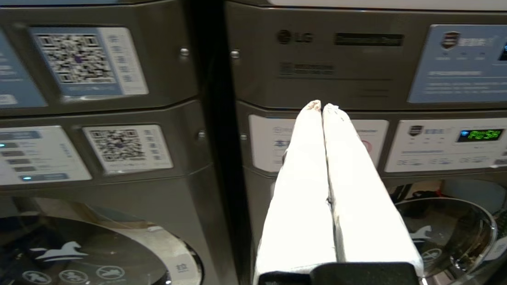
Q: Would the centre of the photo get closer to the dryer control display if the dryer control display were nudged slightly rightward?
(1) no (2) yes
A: 1
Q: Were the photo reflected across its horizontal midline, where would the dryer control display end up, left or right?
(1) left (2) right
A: 2
